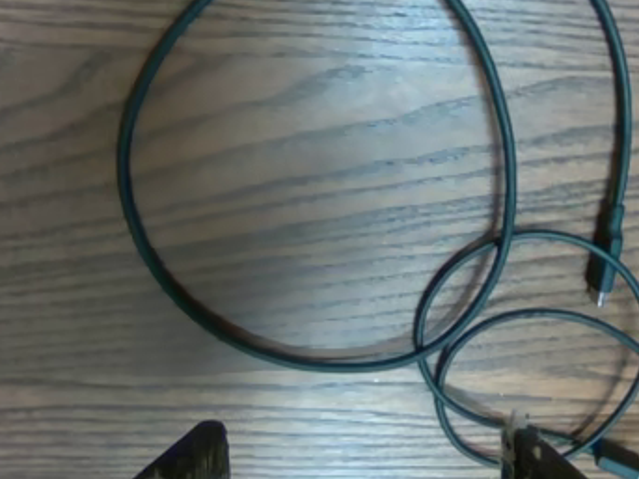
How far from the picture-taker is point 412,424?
0.253 meters

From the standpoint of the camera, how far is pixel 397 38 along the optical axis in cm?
20.8

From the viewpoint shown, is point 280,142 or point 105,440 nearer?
point 280,142

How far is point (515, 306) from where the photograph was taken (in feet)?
0.787

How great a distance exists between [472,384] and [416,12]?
0.488 feet

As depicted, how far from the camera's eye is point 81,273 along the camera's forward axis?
0.228 meters

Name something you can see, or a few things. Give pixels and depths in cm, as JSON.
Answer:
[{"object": "silver-tipped plug", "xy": [630, 466], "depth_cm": 25.5}]

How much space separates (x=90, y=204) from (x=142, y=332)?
0.052 m

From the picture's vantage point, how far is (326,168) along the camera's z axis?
0.220 metres

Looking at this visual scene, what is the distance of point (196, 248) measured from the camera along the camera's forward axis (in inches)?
8.94

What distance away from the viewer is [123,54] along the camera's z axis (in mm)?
207

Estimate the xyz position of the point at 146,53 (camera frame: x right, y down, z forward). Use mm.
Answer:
(-57, -62, 207)

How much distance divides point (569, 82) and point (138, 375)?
0.646ft

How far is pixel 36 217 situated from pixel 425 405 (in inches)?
6.53

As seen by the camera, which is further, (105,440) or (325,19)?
(105,440)

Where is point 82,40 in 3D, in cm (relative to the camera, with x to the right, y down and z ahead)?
(-7.7, -6.5, 20.5)

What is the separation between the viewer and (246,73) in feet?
0.689

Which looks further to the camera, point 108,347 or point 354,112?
point 108,347
